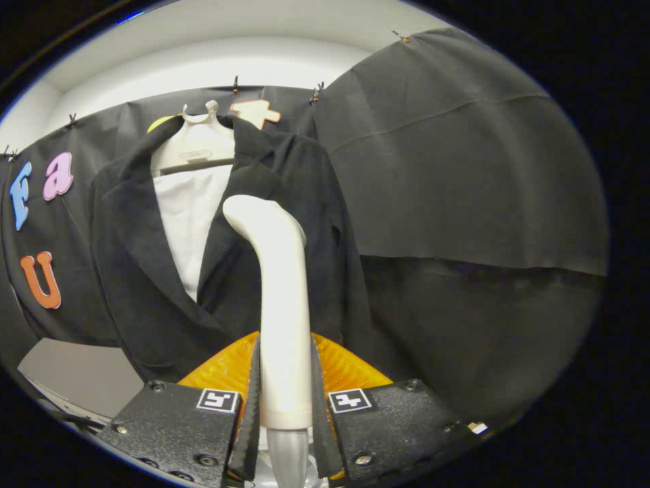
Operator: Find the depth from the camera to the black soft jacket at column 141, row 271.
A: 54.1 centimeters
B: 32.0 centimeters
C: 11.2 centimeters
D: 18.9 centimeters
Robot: D
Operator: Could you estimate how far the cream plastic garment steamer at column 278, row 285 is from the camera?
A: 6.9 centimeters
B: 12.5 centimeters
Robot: B
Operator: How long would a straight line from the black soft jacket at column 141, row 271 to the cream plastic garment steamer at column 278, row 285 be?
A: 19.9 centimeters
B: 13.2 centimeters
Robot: A
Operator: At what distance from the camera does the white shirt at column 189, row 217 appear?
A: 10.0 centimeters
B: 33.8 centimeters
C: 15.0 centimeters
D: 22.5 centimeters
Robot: D
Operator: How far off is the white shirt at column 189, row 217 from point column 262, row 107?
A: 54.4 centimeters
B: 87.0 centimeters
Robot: B
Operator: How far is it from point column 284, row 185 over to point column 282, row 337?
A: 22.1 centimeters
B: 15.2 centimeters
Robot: A
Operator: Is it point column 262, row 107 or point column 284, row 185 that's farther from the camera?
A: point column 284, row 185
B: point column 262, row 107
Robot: B
